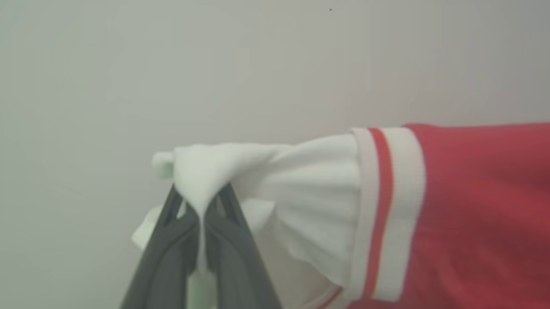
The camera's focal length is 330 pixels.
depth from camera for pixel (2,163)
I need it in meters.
0.291 meters
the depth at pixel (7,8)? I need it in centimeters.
26.1 centimeters
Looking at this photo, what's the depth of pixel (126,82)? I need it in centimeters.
29.5 centimeters
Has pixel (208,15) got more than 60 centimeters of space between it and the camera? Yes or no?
no
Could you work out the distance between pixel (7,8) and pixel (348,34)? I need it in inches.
12.5 inches
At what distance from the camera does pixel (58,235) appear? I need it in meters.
0.319 meters
